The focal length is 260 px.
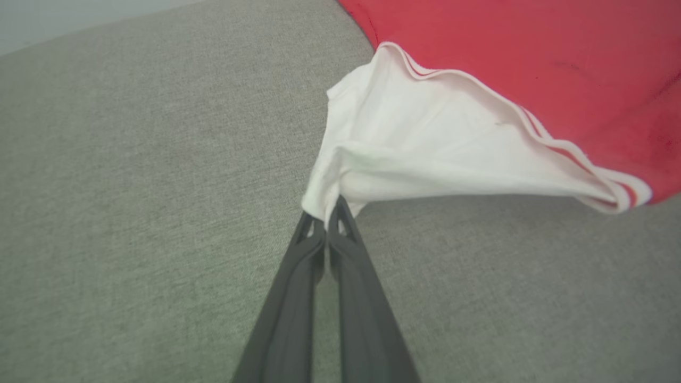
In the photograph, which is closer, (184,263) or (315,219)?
(315,219)

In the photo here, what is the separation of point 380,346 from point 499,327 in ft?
0.305

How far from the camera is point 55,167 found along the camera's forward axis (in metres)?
0.155

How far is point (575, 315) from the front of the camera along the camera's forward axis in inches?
4.60

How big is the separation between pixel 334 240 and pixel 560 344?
12.0cm

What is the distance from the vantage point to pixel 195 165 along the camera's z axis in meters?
0.152

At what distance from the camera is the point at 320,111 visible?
169mm

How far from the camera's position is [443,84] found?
168mm

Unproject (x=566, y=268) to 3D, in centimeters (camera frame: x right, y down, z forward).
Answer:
(11.3, 4.2, 12.5)

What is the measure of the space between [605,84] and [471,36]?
0.326ft

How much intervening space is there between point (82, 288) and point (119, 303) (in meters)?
0.023

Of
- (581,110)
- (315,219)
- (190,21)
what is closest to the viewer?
(315,219)

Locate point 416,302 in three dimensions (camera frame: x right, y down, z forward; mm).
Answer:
(35, 54, 118)

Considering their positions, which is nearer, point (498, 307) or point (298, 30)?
point (498, 307)

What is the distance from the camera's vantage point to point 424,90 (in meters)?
0.167

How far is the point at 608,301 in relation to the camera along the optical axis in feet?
0.392

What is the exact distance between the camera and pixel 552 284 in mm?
122

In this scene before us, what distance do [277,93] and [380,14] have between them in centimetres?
12.0

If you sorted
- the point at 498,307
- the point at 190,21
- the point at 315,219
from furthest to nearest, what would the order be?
the point at 190,21, the point at 498,307, the point at 315,219

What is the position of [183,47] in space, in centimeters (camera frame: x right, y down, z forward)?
(-13.4, -11.8, 21.7)

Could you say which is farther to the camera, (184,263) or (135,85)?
(135,85)

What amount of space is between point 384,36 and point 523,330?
0.209 meters

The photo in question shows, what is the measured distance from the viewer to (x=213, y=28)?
23.3 cm
